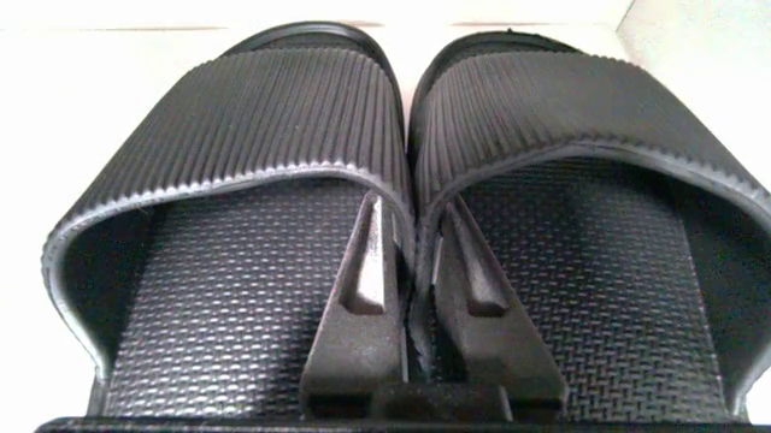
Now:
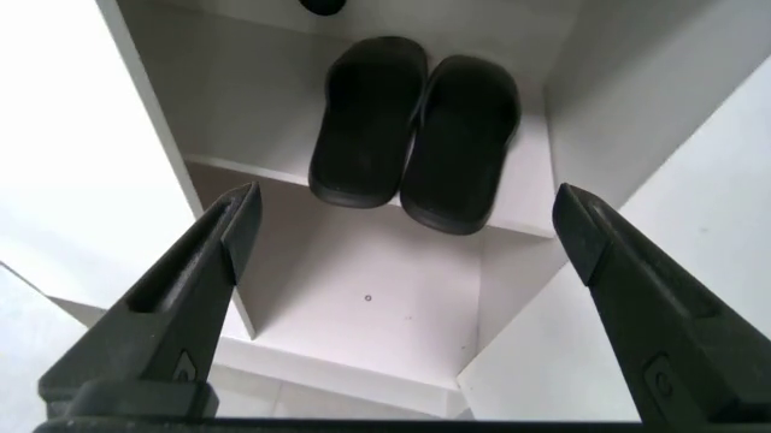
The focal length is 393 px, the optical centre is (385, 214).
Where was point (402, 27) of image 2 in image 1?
out of view
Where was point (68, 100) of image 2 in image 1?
out of view
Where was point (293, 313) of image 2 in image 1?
out of view
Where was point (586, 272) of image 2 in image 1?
on the gripper
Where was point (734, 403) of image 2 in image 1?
on the gripper
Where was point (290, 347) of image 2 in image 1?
out of view
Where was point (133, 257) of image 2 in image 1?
out of view
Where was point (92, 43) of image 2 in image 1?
out of view
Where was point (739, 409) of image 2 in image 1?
on the gripper
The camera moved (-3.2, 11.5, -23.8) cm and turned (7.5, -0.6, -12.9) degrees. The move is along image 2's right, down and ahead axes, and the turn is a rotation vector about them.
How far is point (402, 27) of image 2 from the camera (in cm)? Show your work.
Match in image 1: out of view, so can't triangulate
Depth by eye ≈ 42.1 cm
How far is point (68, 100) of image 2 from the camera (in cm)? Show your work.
Match in image 1: out of view, so can't triangulate
Depth by eye ≈ 20.4 cm
